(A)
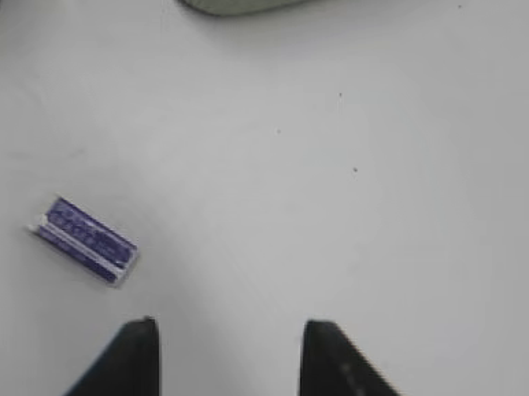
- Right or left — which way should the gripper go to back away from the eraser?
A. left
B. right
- B.
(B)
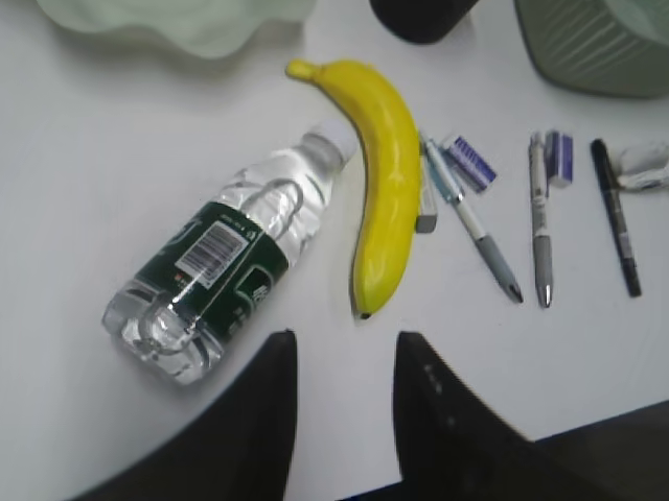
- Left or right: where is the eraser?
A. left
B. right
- B.
